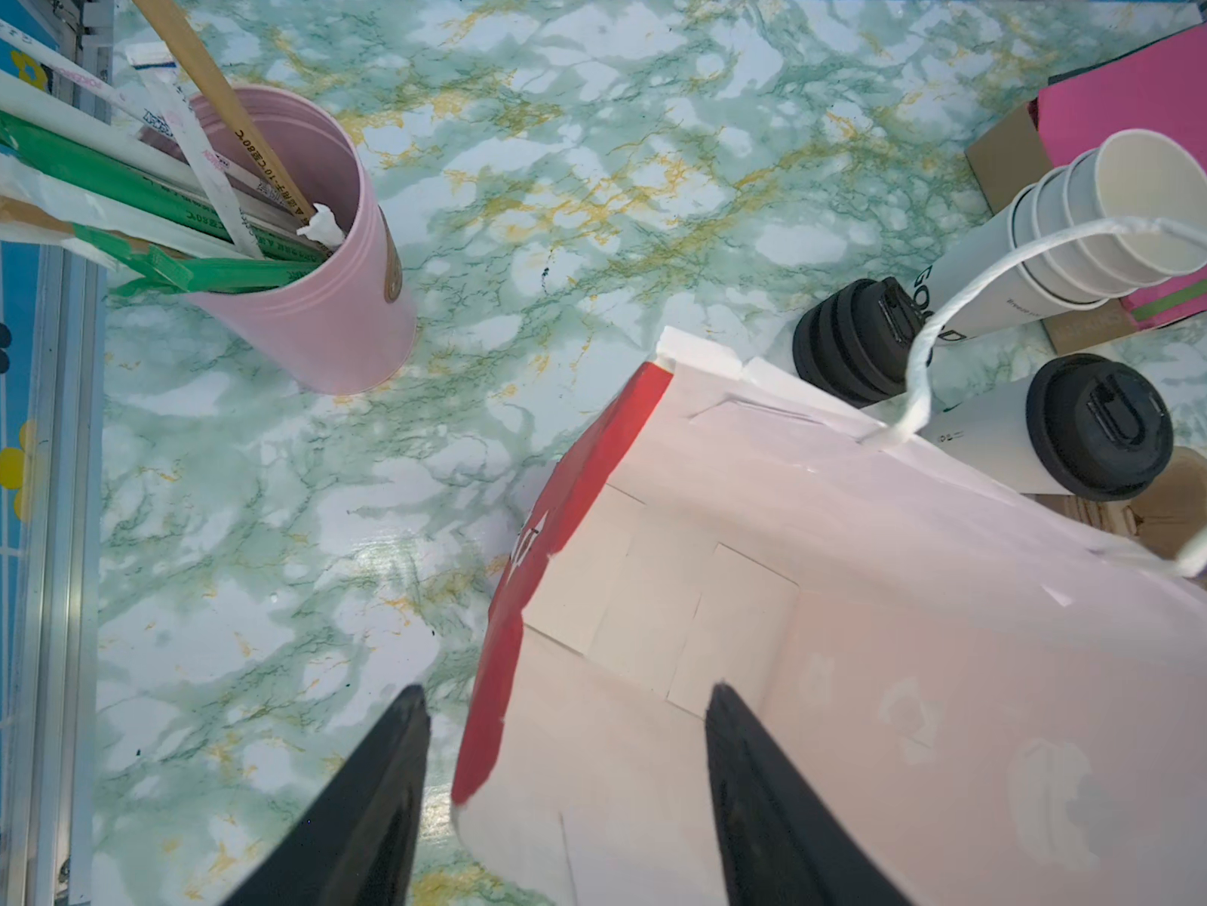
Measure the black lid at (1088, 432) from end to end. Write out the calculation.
Physical span ≈ 8.3 cm
Opposite edges: (1049, 472), (1144, 377)
Apparent span = sqrt((1144 - 1049)^2 + (472 - 377)^2) = 134 px
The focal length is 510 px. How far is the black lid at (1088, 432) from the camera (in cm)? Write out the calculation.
Distance = focal length * physical span / apparent span = 510 * 8.3 / 134 = 31.6 cm
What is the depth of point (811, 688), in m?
0.333
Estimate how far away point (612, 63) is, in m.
0.456
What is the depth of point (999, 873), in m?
0.193
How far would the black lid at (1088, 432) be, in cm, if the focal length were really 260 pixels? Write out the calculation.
Distance = focal length * physical span / apparent span = 260 * 8.3 / 134 = 16.1 cm
